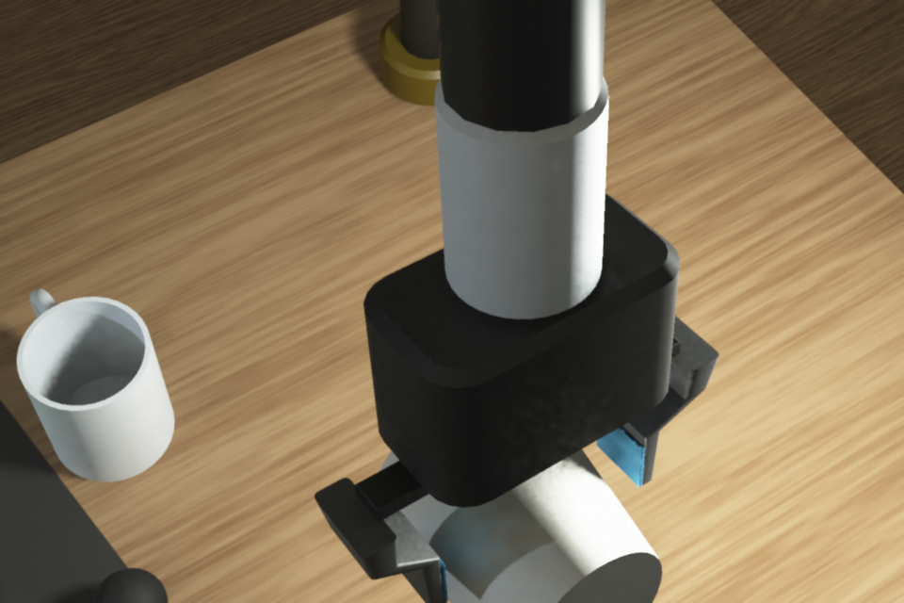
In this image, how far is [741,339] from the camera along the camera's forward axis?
2.915 feet

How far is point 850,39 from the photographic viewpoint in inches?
87.99

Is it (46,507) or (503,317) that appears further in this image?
(46,507)

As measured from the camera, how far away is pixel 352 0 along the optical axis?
2.263 metres

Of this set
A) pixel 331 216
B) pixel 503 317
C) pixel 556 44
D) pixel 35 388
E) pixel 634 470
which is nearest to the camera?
pixel 556 44

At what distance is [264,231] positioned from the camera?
0.927 m

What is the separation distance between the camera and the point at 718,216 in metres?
0.940

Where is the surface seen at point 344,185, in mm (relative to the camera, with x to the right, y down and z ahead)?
(-72, -78, 949)

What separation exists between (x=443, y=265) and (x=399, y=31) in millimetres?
597

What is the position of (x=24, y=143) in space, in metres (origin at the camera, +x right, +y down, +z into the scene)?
(-0.631, -0.233, 2.094)

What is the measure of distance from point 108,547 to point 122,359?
0.113 meters

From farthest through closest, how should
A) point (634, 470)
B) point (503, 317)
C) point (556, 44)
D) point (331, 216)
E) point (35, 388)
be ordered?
1. point (331, 216)
2. point (35, 388)
3. point (634, 470)
4. point (503, 317)
5. point (556, 44)

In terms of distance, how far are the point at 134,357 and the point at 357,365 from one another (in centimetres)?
13.5

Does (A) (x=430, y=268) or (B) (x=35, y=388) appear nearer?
(A) (x=430, y=268)

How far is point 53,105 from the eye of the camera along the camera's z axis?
7.005ft

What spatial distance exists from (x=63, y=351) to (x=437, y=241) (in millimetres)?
249

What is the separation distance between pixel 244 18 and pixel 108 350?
148.5 cm

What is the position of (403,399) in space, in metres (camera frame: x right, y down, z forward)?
(-0.014, 0.028, 0.401)

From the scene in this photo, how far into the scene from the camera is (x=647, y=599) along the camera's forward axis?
48.2cm

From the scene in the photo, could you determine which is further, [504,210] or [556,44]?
[504,210]

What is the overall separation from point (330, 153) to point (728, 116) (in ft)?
0.911

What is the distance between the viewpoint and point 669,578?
802mm

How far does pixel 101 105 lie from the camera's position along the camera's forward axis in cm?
213.6
